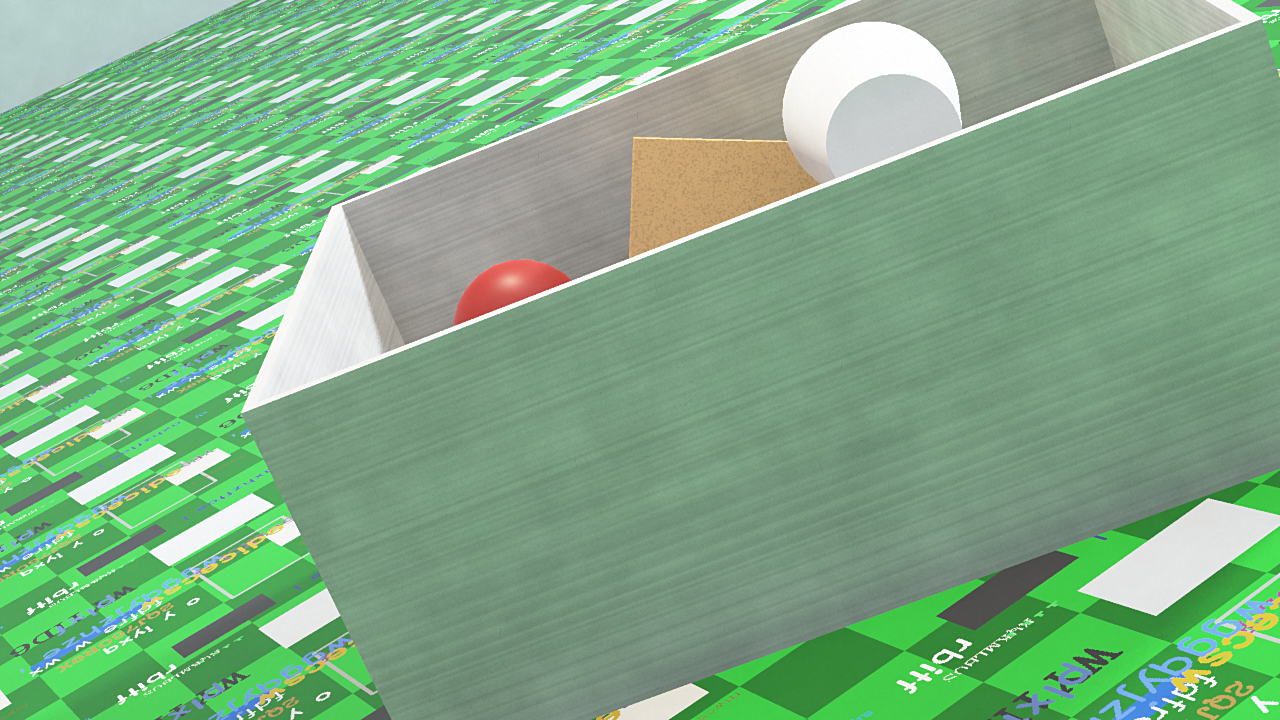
Q: What distance is the cup @ (867, 99) from the camera at? Roughly is fine. Tell me briefly.
A: I'd say 0.81 m.
Q: What distance is the spot at pixel (954, 216) from the camera at? Roughly is fine. Tell me briefly.
A: I'd say 0.77 m.
Q: What distance is the spot at pixel (114, 509) from the camera at? Roughly is fine. Tell me briefly.
A: I'd say 1.34 m.
Q: What distance is the spot at pixel (966, 110) from the camera at? Roughly is fine. Tell me briefly.
A: I'd say 1.06 m.
Q: What distance is the spot at pixel (98, 399) from the camera at? Roughly is fine. Tell me briefly.
A: I'd say 1.61 m.
